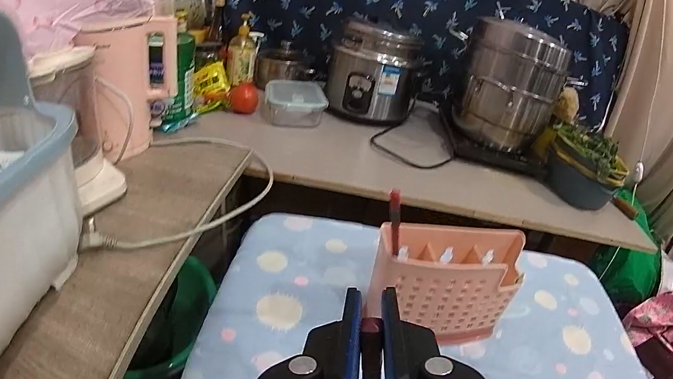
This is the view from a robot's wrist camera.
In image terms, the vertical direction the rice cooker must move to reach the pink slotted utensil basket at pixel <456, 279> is down.
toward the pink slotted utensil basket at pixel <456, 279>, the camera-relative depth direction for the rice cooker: closer
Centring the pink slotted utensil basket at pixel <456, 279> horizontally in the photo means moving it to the left.
